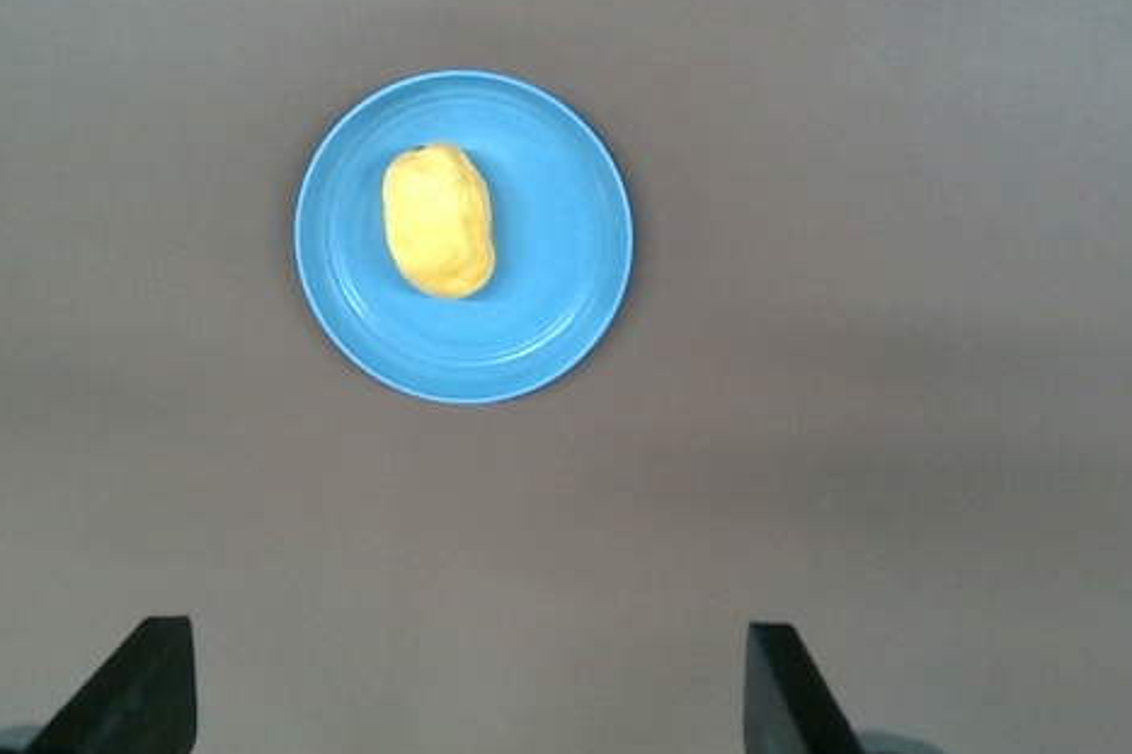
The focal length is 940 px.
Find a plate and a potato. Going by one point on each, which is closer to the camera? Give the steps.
Plate: pixel (495, 345), depth: about 58.3 cm
Potato: pixel (435, 190), depth: about 52.3 cm
Compare the depths: 52.3 < 58.3
Closer: potato
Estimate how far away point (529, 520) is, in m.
0.614
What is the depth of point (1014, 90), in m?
0.549
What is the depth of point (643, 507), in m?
0.611
